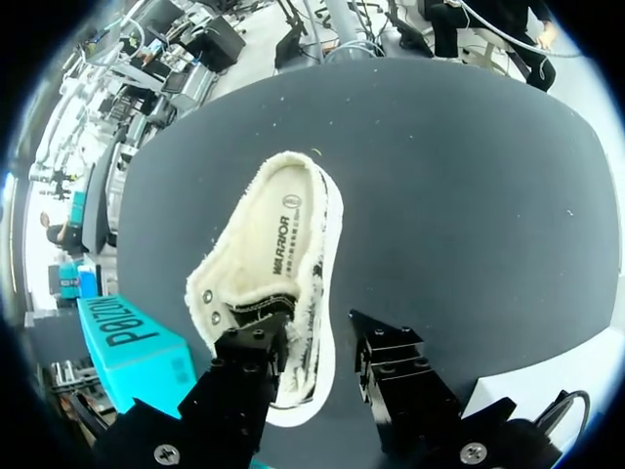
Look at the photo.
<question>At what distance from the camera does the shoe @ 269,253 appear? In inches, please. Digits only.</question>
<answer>6.6</answer>
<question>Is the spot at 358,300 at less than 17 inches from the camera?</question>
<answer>yes</answer>
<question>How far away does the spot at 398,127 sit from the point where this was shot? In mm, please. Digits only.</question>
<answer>173</answer>
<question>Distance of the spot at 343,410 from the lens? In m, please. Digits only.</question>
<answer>0.171</answer>
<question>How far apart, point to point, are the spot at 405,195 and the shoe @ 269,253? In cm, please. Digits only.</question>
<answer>12.9</answer>
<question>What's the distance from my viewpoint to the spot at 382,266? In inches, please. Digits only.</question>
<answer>6.8</answer>
